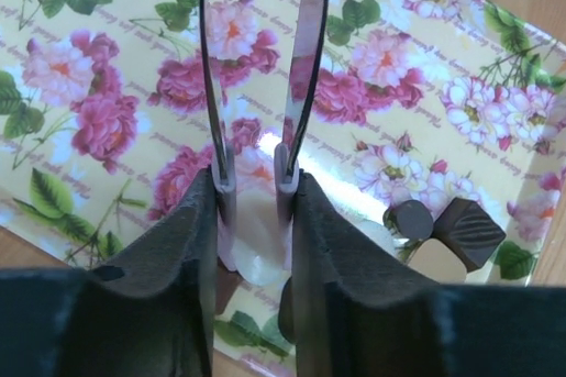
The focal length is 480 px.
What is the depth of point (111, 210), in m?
0.212
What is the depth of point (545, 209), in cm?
22.8
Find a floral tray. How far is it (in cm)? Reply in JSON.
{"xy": [68, 151], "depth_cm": 21.6}
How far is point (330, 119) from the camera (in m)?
0.235
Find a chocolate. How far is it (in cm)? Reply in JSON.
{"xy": [466, 230], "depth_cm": 21.7}
